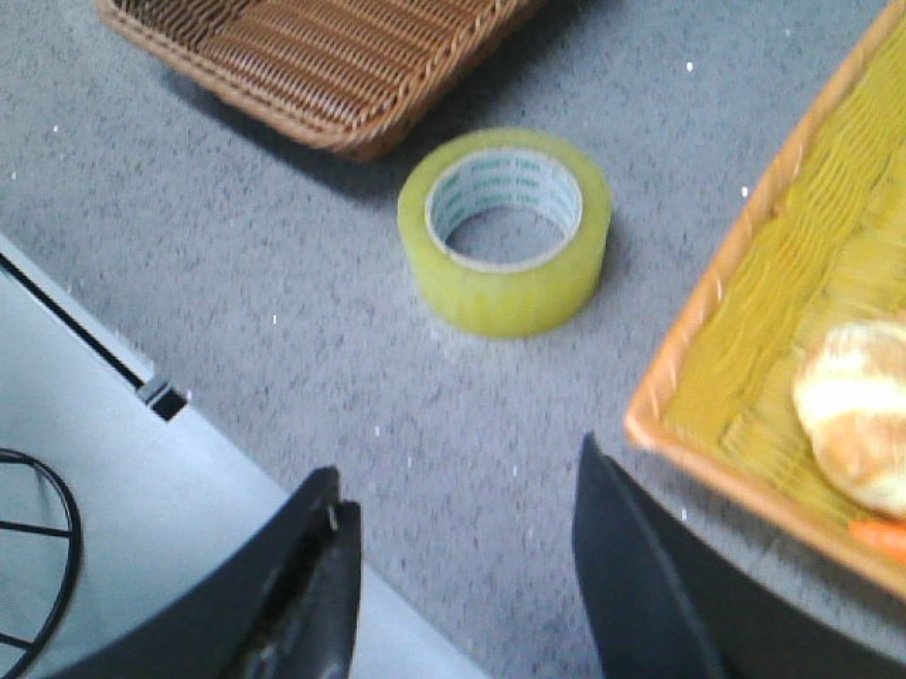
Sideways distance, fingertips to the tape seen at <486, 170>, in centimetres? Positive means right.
1.6
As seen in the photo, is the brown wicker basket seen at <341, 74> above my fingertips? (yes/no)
Yes
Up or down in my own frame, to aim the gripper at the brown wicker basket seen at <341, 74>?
up
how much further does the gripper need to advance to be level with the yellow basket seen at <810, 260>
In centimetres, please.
24.6
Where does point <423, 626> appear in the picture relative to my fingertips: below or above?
Below
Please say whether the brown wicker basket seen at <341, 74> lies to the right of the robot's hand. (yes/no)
No
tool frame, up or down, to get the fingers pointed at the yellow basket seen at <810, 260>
down
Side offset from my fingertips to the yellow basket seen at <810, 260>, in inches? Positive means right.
7.0
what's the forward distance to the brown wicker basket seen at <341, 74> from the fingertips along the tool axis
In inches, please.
15.9
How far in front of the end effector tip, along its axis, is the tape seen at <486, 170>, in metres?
0.300
